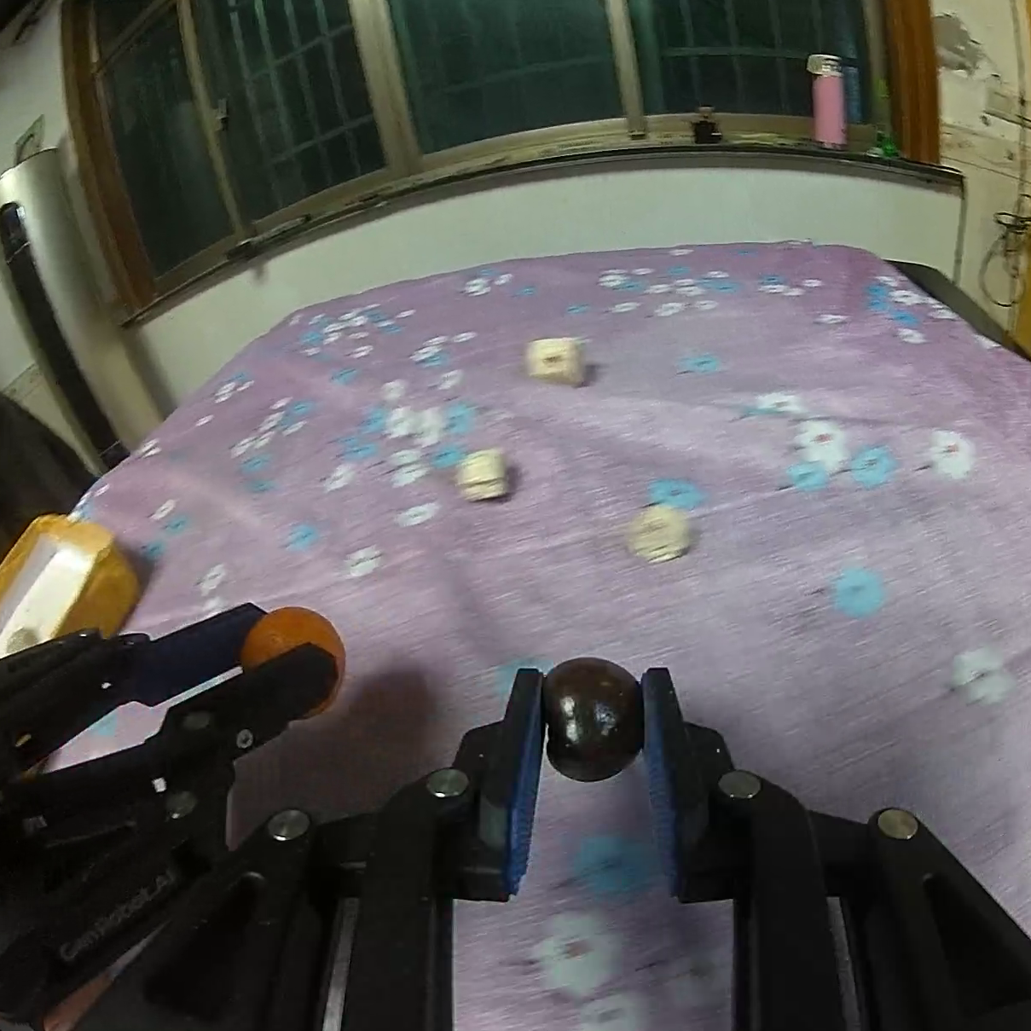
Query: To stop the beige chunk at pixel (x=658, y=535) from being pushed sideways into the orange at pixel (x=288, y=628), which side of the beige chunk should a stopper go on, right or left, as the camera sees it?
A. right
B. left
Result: B. left
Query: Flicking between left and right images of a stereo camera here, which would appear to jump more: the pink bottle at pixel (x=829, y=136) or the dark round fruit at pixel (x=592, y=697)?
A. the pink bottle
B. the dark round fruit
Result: B. the dark round fruit
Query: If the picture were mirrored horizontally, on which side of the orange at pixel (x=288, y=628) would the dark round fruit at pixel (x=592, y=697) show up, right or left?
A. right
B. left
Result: B. left
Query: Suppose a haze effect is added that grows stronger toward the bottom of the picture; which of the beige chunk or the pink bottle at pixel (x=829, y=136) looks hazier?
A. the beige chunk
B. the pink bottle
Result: A. the beige chunk
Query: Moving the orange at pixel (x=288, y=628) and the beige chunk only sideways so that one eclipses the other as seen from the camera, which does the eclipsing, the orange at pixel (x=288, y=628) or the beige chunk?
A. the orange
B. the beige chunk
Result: A. the orange
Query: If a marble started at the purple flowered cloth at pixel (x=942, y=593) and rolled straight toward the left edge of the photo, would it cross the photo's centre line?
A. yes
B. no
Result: A. yes
